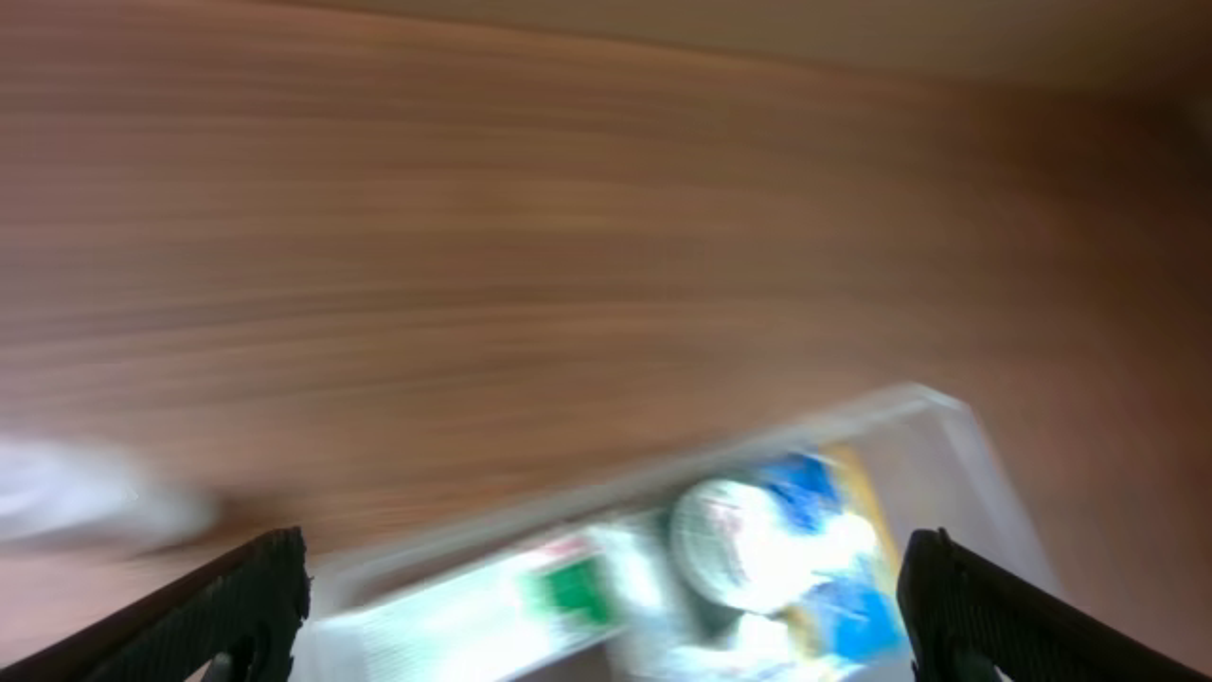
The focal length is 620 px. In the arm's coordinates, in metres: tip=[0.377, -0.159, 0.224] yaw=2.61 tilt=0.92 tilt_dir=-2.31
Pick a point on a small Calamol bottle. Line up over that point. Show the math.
Small Calamol bottle: pixel (78, 491)
Spot straight below the gripper: (480, 601)
Gap right in the image ≈ -0.182 m
Gap up in the image ≈ 0.043 m
Image right, in the arm's axes = (cos(yaw), sin(yaw)) = (cos(2.61), sin(2.61)) = (-0.862, 0.507)
Image up, in the arm's axes = (-sin(yaw), cos(yaw)) = (-0.507, -0.862)
Move = gap right × image right + gap up × image up = -0.182 × (-0.862, 0.507) + 0.043 × (-0.507, -0.862) = (0.135, -0.129) m
New position = tip + move = (0.377, -0.159) + (0.135, -0.129) = (0.512, -0.288) m
Distance to move = √(0.135² + (-0.129)²) = 0.187 m
Lined up to begin with (within 0.02 m)? 0.187 ≥ 0.02, so no
